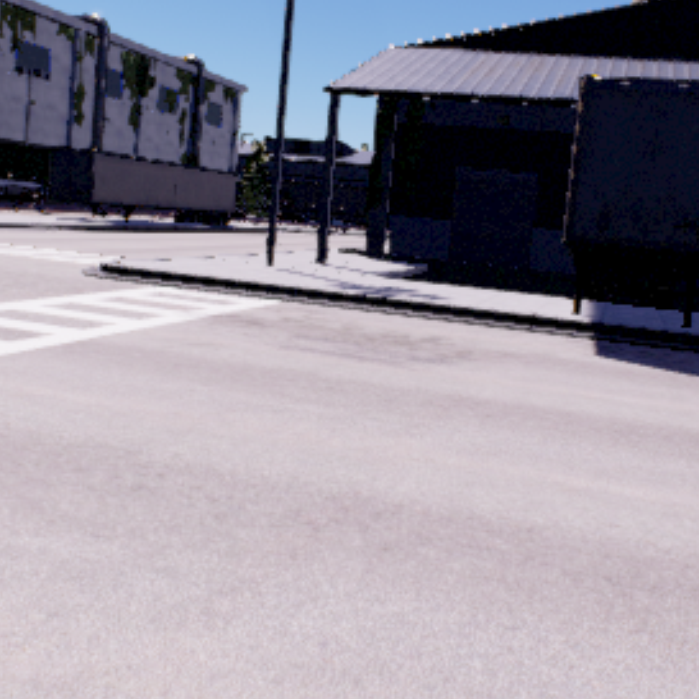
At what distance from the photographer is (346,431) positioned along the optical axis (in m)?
7.48

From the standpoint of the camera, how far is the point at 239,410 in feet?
25.9

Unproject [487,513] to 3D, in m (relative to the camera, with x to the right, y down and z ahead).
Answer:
(0.96, 1.10, 5.68)

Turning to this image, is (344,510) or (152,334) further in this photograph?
(152,334)

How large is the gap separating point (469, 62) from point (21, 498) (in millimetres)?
25022

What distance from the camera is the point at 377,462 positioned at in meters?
6.65

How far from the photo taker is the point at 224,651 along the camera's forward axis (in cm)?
376

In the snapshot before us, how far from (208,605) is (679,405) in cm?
737

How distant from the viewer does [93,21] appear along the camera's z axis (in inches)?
2747

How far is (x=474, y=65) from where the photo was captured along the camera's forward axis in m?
26.7

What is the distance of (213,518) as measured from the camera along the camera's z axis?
5.25m

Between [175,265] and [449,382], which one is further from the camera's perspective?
[175,265]

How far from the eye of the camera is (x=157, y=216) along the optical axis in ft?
206

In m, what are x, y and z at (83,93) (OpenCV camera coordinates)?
(-22.79, -22.34, 70.37)

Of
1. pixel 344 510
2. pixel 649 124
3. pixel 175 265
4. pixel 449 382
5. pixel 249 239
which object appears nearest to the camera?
pixel 344 510

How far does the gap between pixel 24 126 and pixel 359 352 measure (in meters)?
62.1

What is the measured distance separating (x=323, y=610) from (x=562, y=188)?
26.6 meters

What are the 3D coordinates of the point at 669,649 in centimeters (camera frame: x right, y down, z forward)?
(156, 144, 403)

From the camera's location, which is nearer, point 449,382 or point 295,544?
point 295,544

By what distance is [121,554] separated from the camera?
465 cm

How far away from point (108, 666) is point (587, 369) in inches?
371

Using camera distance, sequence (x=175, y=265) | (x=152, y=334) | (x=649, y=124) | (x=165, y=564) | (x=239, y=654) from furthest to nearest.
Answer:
(x=175, y=265), (x=649, y=124), (x=152, y=334), (x=165, y=564), (x=239, y=654)

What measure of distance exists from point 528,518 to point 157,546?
8.07ft
